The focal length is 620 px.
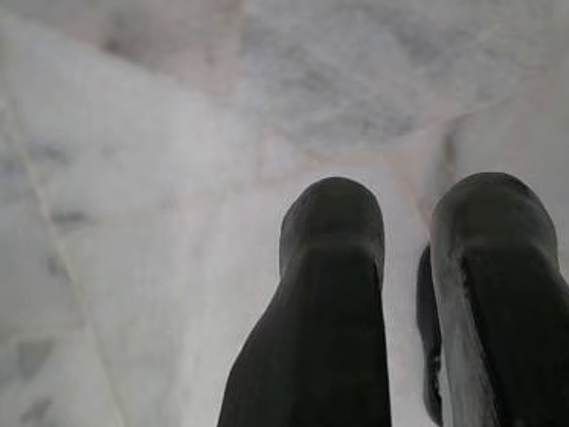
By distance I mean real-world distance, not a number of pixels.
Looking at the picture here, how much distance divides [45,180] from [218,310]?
0.739ft

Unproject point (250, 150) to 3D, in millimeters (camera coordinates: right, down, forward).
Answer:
(-33, -64, 629)

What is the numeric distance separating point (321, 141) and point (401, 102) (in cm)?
8.9

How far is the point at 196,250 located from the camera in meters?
0.649

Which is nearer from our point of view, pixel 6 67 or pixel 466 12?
pixel 466 12

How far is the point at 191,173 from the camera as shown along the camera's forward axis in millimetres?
642

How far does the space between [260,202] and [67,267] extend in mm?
214

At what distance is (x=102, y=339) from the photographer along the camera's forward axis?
2.214 ft

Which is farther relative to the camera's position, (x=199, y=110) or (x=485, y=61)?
(x=199, y=110)

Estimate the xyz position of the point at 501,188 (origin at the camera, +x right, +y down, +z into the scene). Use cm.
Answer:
(3.2, -0.4, 8.9)

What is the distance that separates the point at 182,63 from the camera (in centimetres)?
63.5

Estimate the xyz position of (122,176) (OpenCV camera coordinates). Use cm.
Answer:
(-16.4, -3.9, 65.6)

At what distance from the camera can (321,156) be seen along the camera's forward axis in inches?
24.25

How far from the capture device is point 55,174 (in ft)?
2.197

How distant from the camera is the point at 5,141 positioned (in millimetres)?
677

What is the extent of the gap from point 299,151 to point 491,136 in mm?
191

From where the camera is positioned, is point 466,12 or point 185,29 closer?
point 466,12

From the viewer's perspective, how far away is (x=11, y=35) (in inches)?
26.22

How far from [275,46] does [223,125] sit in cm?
9.5

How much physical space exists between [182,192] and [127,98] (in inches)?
4.39

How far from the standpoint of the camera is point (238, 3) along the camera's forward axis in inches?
24.34
